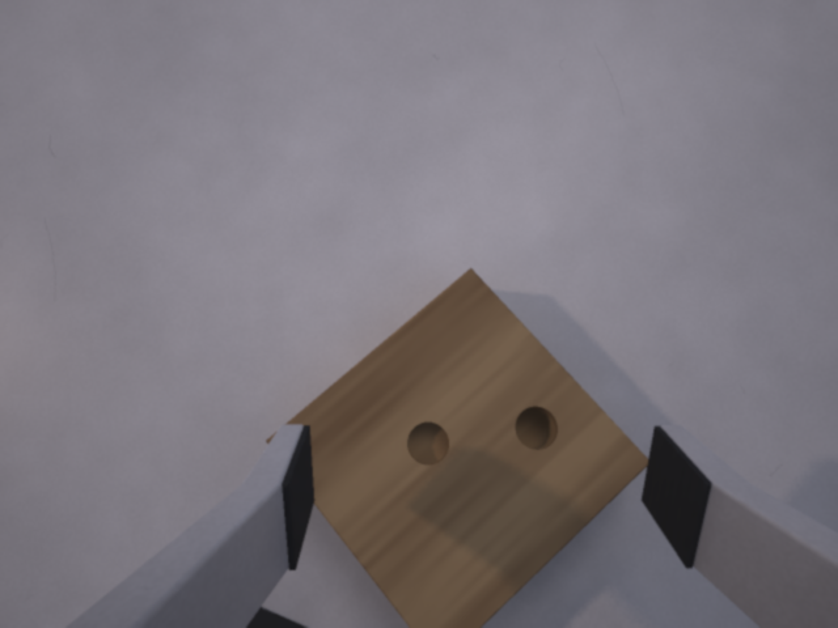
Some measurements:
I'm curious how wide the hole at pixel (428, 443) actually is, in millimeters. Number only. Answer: 10
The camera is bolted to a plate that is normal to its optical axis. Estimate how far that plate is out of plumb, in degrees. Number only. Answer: 78
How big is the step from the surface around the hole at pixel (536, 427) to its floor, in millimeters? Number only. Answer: 9
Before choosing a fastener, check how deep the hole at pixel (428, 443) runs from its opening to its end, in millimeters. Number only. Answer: 5
